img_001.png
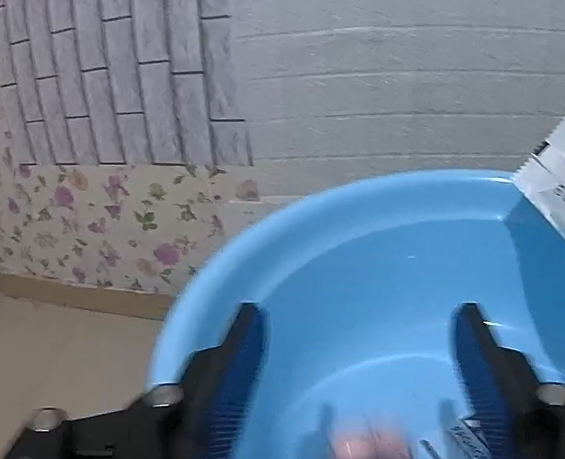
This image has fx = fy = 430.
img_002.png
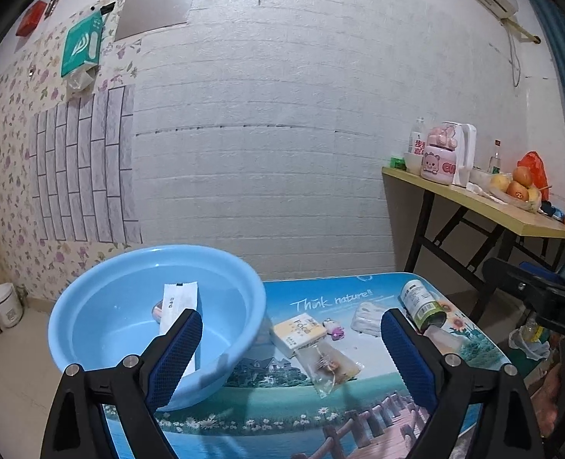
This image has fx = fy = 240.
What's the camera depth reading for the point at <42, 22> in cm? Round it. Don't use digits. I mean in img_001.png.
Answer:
Seventy-four centimetres.
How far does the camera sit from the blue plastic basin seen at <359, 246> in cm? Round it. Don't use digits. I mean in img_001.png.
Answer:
Twenty-four centimetres.
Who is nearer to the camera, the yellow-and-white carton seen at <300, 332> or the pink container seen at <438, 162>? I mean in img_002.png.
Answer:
The yellow-and-white carton.
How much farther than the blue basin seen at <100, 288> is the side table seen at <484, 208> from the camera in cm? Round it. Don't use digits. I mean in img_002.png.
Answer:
Twelve centimetres.
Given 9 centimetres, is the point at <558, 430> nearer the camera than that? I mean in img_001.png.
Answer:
Yes.
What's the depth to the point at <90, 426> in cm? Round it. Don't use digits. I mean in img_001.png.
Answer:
Eight centimetres.
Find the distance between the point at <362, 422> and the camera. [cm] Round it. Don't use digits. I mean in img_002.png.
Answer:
Seventeen centimetres.
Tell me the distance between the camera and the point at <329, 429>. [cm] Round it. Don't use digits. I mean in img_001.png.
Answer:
Twenty-one centimetres.
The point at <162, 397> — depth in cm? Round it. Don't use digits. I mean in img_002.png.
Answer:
Six centimetres.
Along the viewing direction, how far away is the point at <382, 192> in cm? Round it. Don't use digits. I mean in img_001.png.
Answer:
Twenty-four centimetres.
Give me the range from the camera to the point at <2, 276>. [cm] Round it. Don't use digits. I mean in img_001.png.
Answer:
One hundred twenty-six centimetres.
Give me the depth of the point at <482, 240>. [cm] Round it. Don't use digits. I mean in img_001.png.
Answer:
Twenty-four centimetres.
